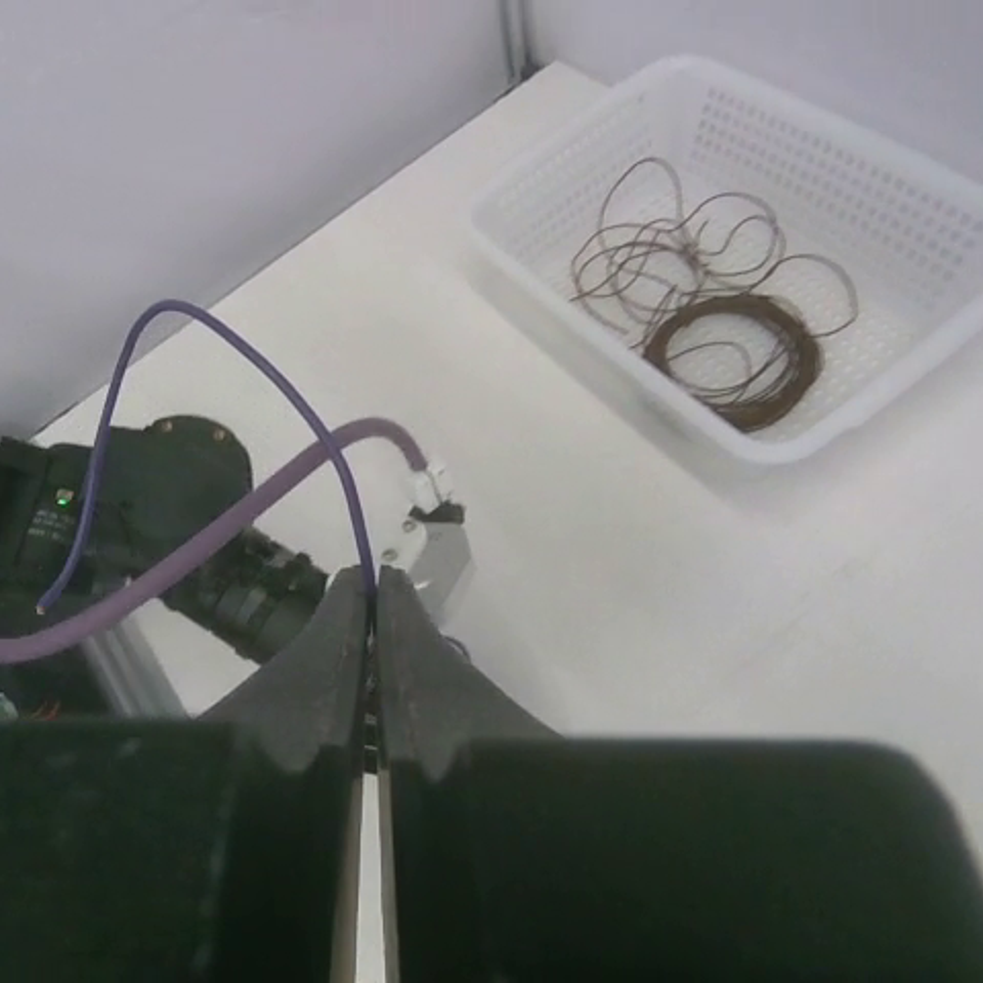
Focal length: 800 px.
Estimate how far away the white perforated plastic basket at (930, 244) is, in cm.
60.6
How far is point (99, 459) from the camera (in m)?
0.318
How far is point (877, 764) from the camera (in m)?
0.033
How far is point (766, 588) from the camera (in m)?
0.556
